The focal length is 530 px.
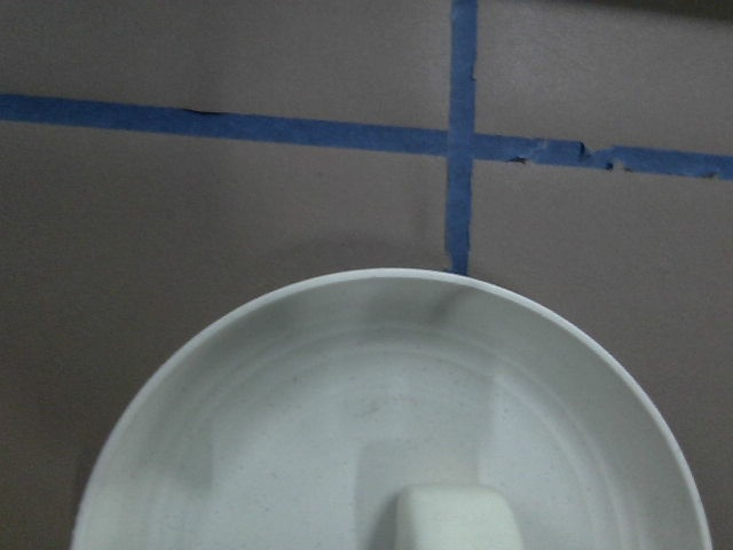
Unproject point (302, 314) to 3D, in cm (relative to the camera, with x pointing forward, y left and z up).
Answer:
(17.7, 2.1, -1.2)

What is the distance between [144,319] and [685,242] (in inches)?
8.07

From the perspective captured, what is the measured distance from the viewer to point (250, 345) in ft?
0.579

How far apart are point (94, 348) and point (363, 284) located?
3.90 inches

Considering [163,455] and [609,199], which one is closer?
[163,455]

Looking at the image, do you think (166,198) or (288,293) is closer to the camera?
(288,293)

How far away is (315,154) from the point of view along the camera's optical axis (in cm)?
19.9

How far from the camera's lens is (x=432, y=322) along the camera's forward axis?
0.184m

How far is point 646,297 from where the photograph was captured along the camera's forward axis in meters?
0.203

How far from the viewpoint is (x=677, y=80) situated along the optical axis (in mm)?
210

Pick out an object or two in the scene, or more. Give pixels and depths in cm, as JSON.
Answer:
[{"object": "plate", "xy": [288, 435], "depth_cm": 18.6}]

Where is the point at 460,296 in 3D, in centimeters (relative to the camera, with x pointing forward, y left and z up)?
(17.6, -3.1, -0.6)

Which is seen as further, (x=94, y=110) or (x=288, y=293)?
(x=94, y=110)

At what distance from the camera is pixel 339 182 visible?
0.199 m

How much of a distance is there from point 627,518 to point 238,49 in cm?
21.8

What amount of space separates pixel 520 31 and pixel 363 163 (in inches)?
3.20

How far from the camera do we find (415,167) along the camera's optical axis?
201mm

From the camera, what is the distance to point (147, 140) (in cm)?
19.5
